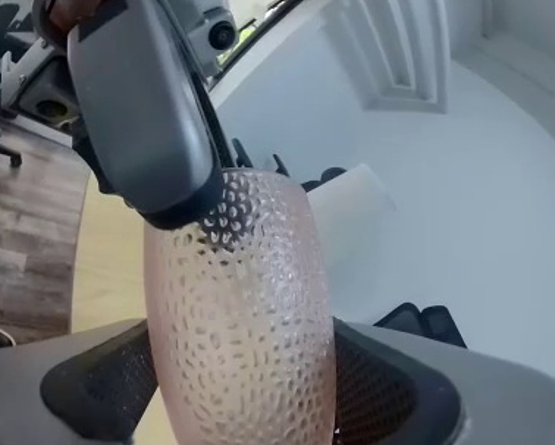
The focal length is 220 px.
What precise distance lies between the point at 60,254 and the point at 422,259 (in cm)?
202.0

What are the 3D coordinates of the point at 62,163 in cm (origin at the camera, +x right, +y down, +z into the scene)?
(-122.3, -33.6, 89.7)

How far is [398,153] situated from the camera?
5.199 feet

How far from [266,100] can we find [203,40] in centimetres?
152.2

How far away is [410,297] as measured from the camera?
1331 mm

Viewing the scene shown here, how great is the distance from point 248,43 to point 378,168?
131.2 cm

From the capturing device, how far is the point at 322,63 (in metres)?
1.352

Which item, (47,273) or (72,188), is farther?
(72,188)

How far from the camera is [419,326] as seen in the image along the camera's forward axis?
3.569 feet

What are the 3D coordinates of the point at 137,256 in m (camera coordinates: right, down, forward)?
(-0.243, 0.062, 0.339)

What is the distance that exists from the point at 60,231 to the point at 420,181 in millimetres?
2183

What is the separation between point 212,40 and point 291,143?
5.996 feet

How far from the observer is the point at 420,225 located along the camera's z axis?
1.402 meters

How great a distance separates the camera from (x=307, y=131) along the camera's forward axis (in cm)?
180.6

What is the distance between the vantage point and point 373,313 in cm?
142.5

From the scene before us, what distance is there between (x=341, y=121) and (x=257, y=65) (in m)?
0.934

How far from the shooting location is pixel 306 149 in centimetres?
195.6

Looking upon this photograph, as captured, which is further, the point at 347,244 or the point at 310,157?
the point at 310,157

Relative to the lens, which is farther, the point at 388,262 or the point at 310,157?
the point at 310,157

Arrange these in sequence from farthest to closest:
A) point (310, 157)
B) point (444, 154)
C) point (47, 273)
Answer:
point (310, 157)
point (444, 154)
point (47, 273)

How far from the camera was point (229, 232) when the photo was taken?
59mm

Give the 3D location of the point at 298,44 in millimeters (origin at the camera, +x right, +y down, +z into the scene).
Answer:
(167, -1089, 1159)

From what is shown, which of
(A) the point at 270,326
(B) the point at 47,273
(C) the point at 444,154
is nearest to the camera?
(A) the point at 270,326
